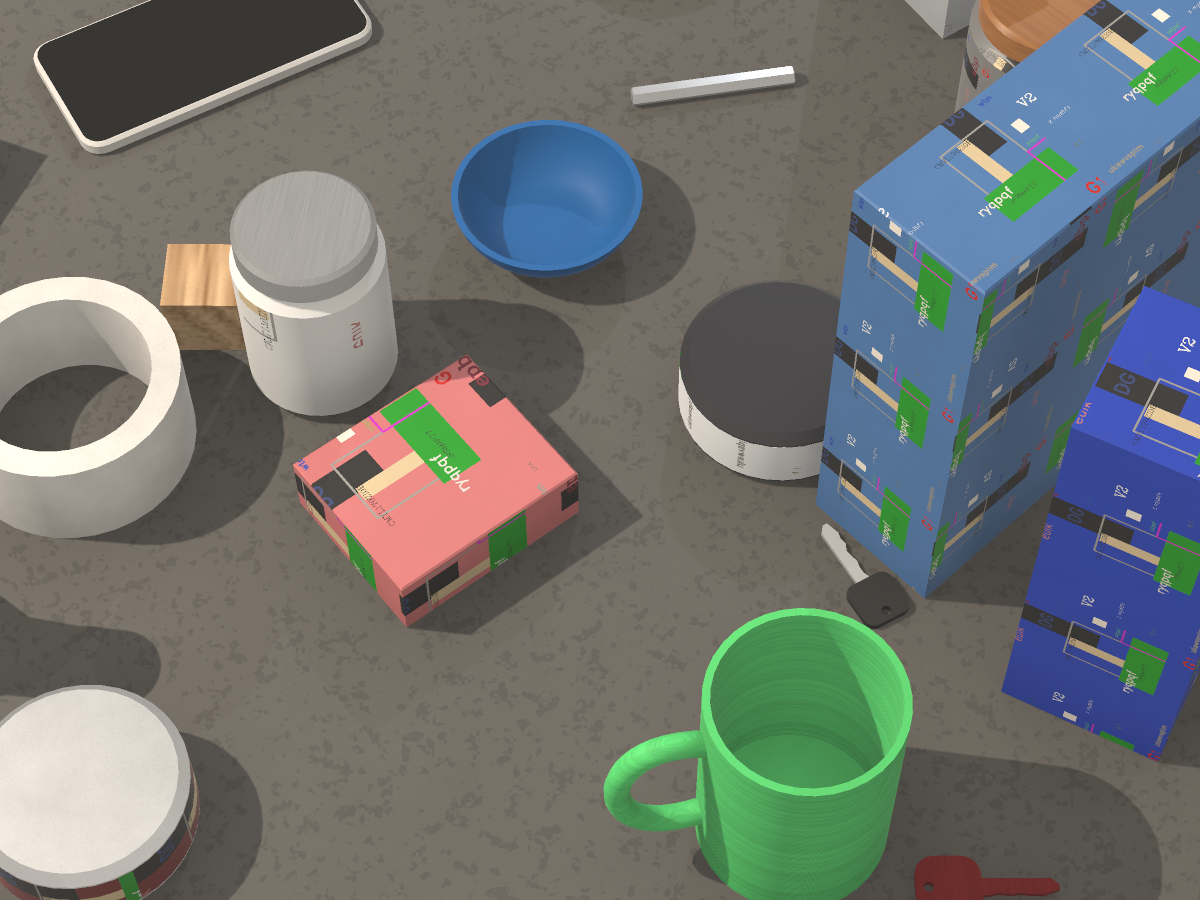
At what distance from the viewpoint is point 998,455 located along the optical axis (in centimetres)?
102.0

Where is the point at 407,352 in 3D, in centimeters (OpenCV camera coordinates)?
(-8.4, -4.2, 114.0)

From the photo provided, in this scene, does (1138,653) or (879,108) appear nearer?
(1138,653)

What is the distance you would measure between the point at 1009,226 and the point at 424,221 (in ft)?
1.146

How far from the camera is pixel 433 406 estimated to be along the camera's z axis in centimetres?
108.7

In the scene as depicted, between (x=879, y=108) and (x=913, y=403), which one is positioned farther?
(x=879, y=108)

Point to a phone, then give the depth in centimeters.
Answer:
(186, 60), 122.1 centimeters

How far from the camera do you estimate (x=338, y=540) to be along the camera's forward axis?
1.079 meters

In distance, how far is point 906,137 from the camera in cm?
120.4

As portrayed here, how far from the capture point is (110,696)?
1010 mm

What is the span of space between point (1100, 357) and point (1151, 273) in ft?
0.136

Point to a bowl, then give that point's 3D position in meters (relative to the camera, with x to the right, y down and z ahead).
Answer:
(546, 197), at (-0.024, -0.114, 1.181)

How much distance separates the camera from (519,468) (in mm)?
1071

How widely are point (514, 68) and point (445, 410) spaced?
0.713 ft

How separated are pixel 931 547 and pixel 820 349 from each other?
0.351 feet

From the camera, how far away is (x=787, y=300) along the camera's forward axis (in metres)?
1.111

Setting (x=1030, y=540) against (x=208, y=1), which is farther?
(x=208, y=1)

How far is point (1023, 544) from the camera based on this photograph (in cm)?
108.6

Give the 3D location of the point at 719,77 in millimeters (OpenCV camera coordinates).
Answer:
(55, -173, 1214)
